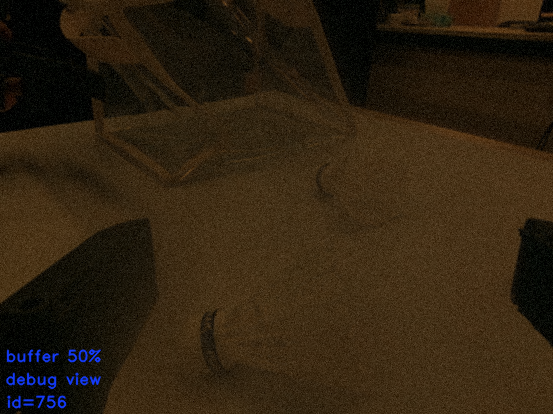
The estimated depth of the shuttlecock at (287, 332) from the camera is 0.141 metres.
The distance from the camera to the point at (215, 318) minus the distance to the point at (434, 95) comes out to -1.220 metres.
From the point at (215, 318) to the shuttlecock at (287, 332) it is 0.035 metres.
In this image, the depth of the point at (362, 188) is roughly 0.279 metres.
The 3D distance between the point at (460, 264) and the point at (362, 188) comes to 0.087 metres.
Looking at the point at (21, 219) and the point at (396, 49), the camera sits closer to the point at (21, 219).
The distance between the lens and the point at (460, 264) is 0.230 metres.
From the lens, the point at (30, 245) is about 0.264 metres away.
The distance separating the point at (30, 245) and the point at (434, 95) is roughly 1.423 metres.
